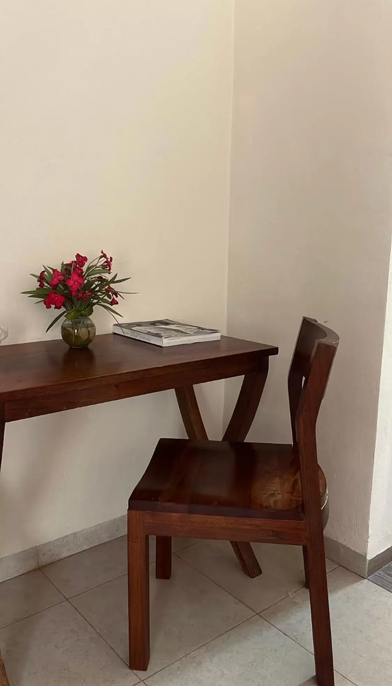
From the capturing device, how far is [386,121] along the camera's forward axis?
1504 millimetres

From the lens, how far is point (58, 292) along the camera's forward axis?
147 centimetres

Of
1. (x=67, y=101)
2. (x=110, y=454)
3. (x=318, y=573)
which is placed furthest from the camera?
(x=110, y=454)

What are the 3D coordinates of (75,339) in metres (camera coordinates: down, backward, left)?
(-0.01, -1.51, 0.34)

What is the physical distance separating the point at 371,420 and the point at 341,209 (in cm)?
65

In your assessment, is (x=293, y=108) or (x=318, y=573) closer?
(x=318, y=573)

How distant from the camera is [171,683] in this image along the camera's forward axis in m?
1.28

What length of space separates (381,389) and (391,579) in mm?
614

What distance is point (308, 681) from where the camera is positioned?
129 cm

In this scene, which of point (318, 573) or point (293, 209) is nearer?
point (318, 573)

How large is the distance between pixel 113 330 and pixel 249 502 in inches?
30.0

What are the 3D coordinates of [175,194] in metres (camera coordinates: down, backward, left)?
(-0.51, -1.87, 0.07)

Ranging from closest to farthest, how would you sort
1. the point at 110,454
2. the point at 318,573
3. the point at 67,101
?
the point at 318,573
the point at 67,101
the point at 110,454

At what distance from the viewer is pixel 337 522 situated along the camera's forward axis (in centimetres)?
178

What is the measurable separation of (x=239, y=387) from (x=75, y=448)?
0.68m

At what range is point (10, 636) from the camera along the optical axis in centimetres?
143

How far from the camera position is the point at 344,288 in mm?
1677

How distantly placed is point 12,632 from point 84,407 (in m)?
0.66

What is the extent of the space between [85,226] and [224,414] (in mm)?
959

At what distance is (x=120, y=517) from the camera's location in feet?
6.29

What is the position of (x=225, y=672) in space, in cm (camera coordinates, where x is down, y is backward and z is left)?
(80, -132, -7)

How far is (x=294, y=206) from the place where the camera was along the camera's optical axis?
5.93ft
